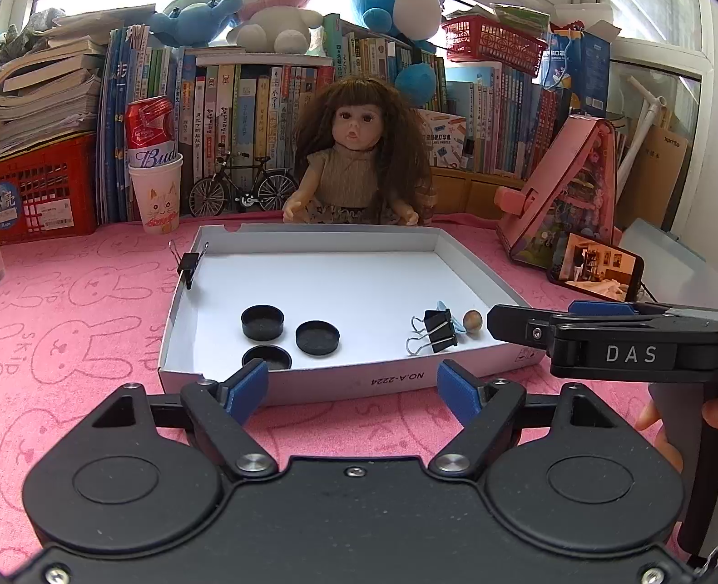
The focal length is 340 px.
Question: What depth would a depth sensor at the camera report for the point at x=626, y=268?
Answer: 0.394 meters

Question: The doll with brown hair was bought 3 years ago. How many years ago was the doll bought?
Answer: 3 years ago

Question: The point at x=496, y=247 nearer to the lens than the point at x=107, y=270? Write 1 for yes and 0 for no.
Answer: 0

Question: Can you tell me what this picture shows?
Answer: A two-jawed gripper faces a shallow white box lid holding small items on a pink cloth, with a long-haired doll and rows of books behind it.

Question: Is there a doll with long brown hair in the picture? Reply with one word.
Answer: Yes

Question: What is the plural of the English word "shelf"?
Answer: Shelves

Question: Is distance camera to the white tray located at x=312, y=244 smaller than 0.2 meters? Write 1 for yes and 0 for no.
Answer: 0

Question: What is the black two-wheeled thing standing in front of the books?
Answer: It is a small model bicycle.

